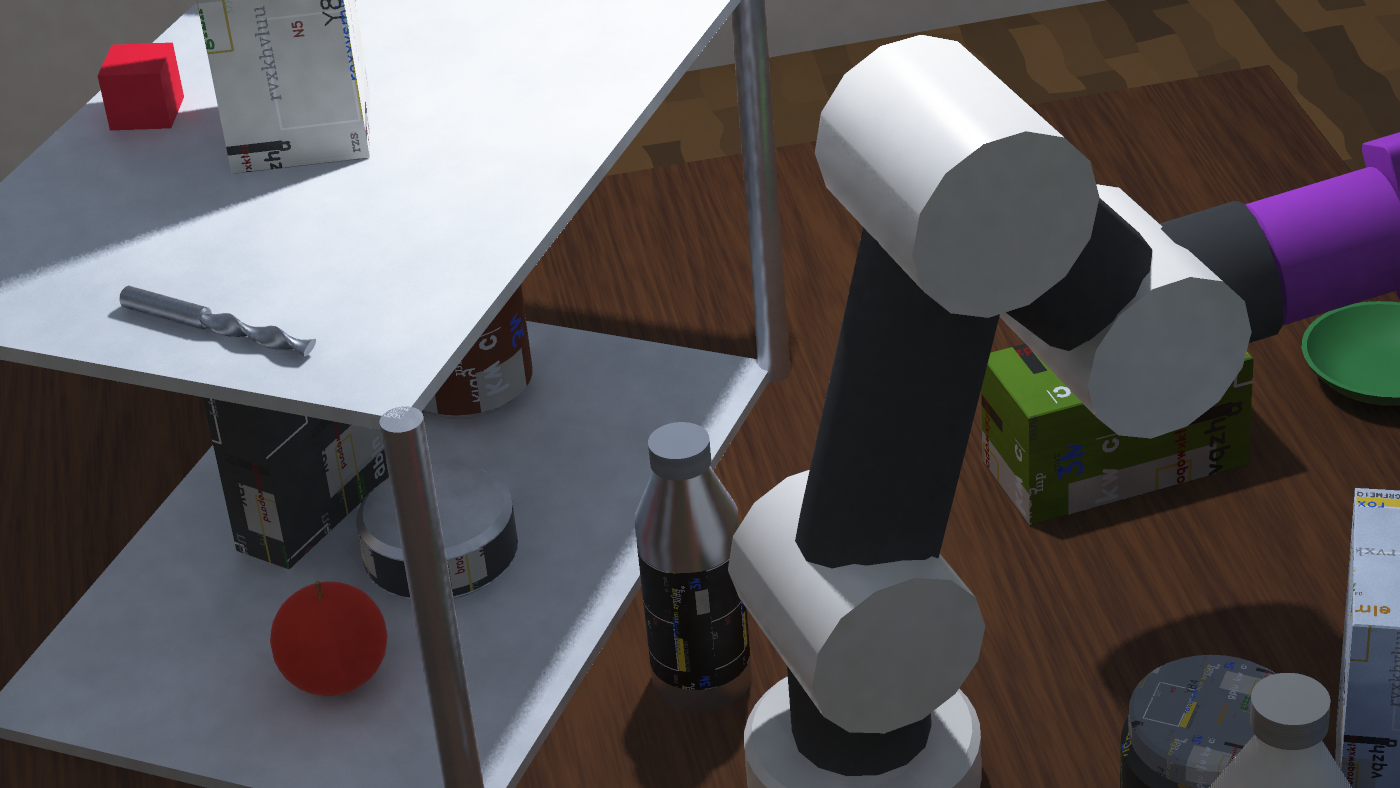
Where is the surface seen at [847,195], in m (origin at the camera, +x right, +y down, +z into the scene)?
(0.064, -0.086, 1.207)

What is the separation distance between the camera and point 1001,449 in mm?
1543

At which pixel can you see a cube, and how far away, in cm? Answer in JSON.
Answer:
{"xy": [141, 86], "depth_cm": 141.4}

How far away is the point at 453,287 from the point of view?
1.288 metres

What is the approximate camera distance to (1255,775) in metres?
1.090

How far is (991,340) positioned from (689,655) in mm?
272

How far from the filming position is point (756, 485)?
157.8 cm

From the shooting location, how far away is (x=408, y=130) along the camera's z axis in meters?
1.408

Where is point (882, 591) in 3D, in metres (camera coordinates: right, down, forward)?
(0.081, 0.088, 1.247)

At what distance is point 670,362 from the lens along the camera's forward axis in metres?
1.668

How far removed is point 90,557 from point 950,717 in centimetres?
51.3

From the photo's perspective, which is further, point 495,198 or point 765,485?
point 765,485

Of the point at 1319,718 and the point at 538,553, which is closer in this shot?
the point at 1319,718

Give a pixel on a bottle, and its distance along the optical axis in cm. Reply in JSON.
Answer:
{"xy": [690, 575], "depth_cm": 137.5}

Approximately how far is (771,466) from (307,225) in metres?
0.360

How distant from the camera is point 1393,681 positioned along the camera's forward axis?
1.231 metres

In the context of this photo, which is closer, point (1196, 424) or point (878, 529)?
point (878, 529)

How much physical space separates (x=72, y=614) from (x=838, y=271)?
20.61 inches

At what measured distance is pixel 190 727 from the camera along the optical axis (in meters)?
1.435
